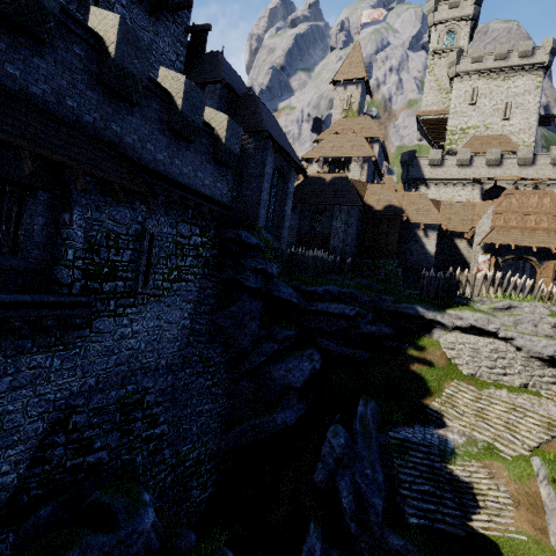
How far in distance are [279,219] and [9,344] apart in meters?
17.1

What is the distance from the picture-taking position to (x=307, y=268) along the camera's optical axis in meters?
25.7

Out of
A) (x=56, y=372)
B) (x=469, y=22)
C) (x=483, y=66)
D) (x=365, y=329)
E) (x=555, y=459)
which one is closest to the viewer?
(x=56, y=372)

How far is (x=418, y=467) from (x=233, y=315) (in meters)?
10.6

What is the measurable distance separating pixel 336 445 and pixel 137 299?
10.7 metres

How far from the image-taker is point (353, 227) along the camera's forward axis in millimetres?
30310

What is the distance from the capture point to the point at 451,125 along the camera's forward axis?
52.1 m

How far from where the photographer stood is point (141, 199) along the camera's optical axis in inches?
483

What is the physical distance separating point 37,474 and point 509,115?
5956 cm

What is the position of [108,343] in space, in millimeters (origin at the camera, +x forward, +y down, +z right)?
(11679, 2133, -5573)

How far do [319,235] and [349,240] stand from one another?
8.00 ft

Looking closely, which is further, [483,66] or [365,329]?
[483,66]

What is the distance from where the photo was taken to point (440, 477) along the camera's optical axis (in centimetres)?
1697

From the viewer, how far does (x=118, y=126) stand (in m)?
10.5

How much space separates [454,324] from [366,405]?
387 inches

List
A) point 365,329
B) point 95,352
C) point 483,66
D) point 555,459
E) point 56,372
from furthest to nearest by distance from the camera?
point 483,66
point 365,329
point 555,459
point 95,352
point 56,372

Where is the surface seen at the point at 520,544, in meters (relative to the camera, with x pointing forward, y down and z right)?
(14.80, 9.85, 8.86)

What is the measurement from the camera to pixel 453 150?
51.9 m

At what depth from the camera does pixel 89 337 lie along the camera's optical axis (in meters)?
11.0

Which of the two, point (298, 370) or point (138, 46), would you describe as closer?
point (138, 46)

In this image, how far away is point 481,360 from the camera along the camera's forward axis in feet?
78.4

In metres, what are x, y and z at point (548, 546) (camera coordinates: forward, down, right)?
(14.75, 9.79, 9.78)
